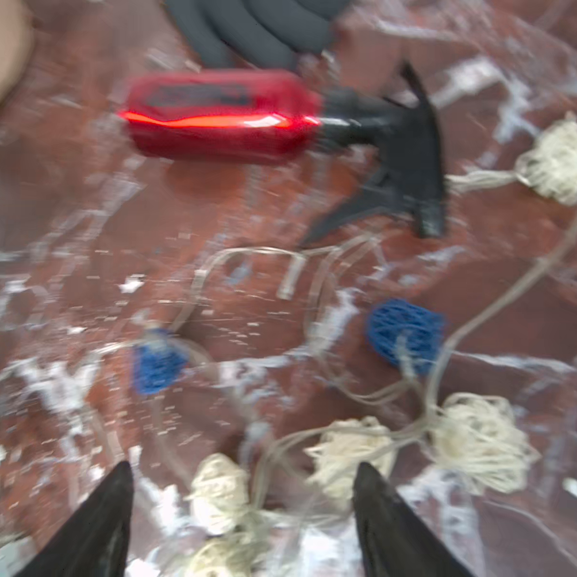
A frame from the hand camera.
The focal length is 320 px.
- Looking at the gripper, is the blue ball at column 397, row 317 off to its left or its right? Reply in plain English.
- With respect to the fingers, the blue ball at column 397, row 317 is located on the right.
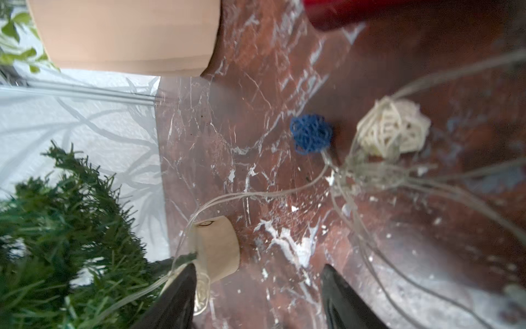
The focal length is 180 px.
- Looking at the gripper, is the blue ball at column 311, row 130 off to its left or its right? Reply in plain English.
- With respect to the fingers, the blue ball at column 311, row 130 is located on the right.
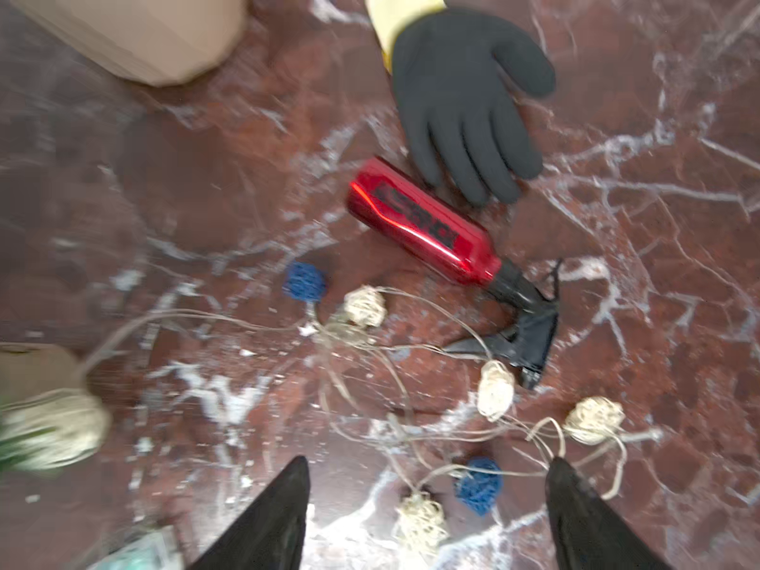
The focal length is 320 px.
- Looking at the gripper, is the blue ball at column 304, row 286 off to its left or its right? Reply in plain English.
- With respect to the fingers, the blue ball at column 304, row 286 is located on the left.
